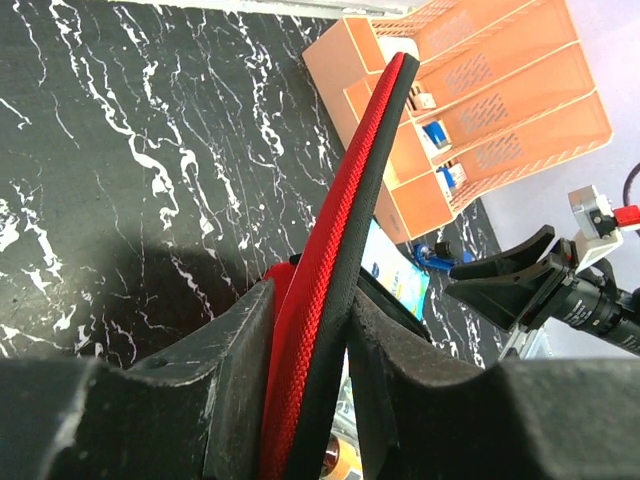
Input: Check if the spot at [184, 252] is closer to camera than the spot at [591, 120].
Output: Yes
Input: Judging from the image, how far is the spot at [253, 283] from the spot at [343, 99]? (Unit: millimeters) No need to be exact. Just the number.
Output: 309
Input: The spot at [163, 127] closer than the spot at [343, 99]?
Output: Yes
